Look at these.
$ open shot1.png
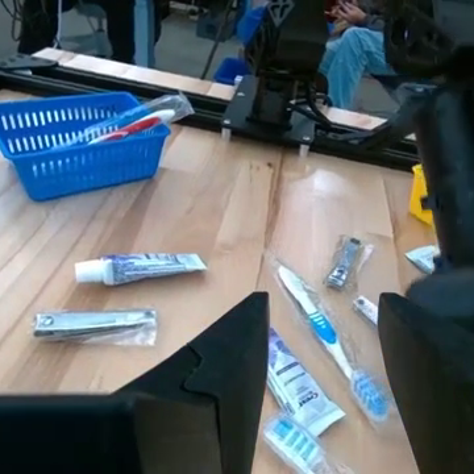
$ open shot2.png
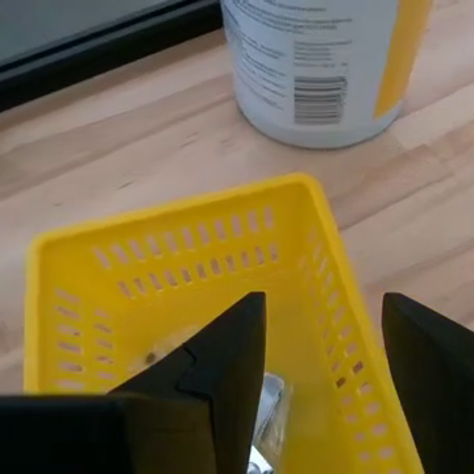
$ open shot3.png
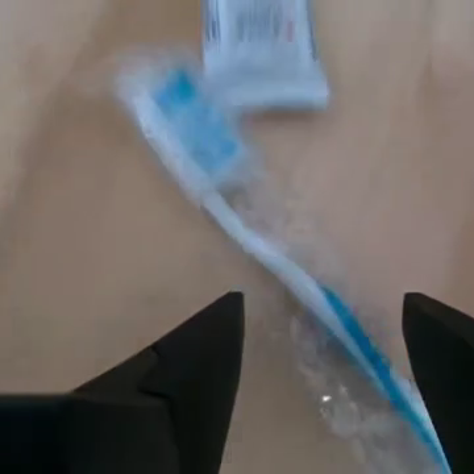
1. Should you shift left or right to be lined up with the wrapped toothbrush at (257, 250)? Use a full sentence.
Aligning the TCP with the wrapped toothbrush at (257, 250) requires a shift to the left.
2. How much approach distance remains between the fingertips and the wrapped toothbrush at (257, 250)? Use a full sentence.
For the fingertips to be even with the wrapped toothbrush at (257, 250), the arm must advance 0.7 inches.
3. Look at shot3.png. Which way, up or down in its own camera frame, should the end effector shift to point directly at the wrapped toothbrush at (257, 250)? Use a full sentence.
In the camera picture, the vertical way to aim at the wrapped toothbrush at (257, 250) is up.
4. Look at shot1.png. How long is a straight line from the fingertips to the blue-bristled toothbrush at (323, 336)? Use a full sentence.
Distance from the claw tips to the blue-bristled toothbrush at (323, 336) is estimated at 9.3 inches.
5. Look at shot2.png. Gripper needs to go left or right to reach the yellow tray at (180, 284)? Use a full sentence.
In the photo, the yellow tray at (180, 284) is found to the left of the gripper.
